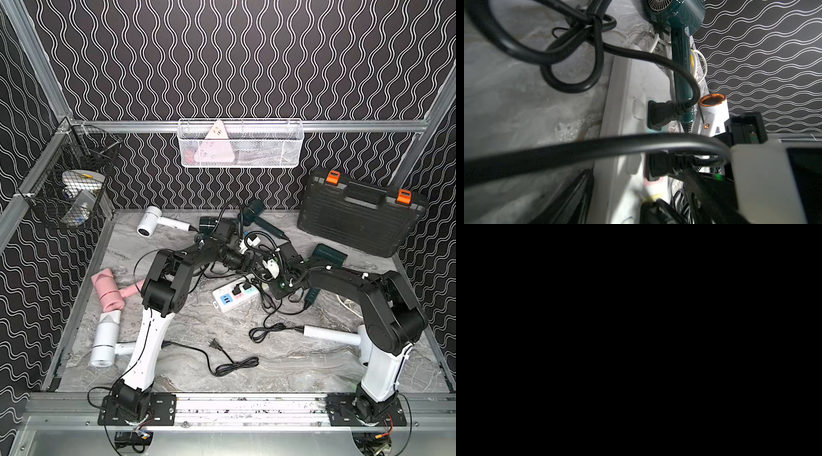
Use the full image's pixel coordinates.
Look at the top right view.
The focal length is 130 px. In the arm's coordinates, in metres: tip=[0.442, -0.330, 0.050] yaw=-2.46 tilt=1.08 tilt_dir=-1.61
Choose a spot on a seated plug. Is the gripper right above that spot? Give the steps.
Seated plug: pixel (659, 114)
Where the gripper would land: (634, 175)
Offset right in the picture ≈ 0.021 m
Offset up in the picture ≈ 0.048 m
Picture right, in the arm's axes = (cos(yaw), sin(yaw)) = (cos(-2.46), sin(-2.46)) = (-0.777, -0.630)
Picture up, in the arm's axes = (-sin(yaw), cos(yaw)) = (0.630, -0.777)
Move = offset right · picture right + offset up · picture up = 0.021 · (-0.777, -0.630) + 0.048 · (0.630, -0.777) = (0.014, -0.051) m
New position = tip + move = (0.442, -0.330) + (0.014, -0.051) = (0.456, -0.381) m
Distance to move = √(0.014² + (-0.051)²) = 0.053 m
Lined up (within 0.02 m)? 0.053 ≥ 0.02, so no
